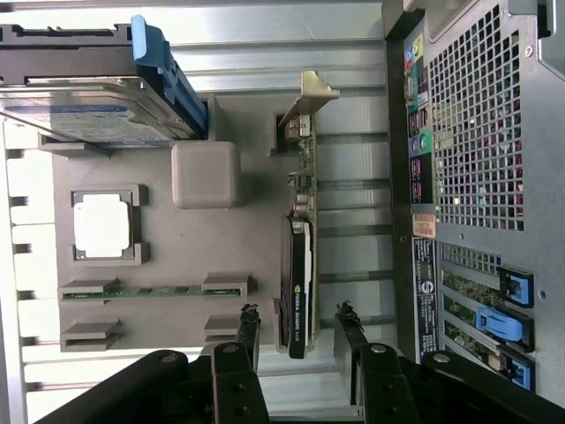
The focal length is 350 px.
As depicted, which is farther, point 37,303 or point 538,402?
point 37,303

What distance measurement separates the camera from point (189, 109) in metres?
0.21

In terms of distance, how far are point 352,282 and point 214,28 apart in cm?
24.6

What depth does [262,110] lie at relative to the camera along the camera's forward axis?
29.0cm

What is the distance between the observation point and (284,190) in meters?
0.29

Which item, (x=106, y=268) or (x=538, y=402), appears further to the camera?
(x=106, y=268)

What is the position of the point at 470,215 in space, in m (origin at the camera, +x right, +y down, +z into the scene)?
(0.109, -0.001, 0.199)

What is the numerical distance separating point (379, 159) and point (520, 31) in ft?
0.49

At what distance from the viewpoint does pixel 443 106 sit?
8.90 inches

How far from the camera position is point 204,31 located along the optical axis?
29.1 cm

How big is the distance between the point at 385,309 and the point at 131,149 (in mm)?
253

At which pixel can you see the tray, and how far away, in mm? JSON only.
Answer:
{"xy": [177, 256], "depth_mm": 291}

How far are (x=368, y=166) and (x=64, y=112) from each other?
22.2cm

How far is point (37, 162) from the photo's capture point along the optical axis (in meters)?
0.29

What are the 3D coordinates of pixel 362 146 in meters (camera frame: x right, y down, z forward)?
(0.069, -0.060, 0.297)

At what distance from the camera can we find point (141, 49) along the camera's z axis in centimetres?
12.8

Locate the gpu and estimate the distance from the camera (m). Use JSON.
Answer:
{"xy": [298, 283], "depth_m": 0.217}

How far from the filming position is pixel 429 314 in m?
0.28

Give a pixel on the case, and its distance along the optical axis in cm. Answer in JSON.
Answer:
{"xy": [477, 132], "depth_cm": 19.0}

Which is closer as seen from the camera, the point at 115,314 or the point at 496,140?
the point at 496,140
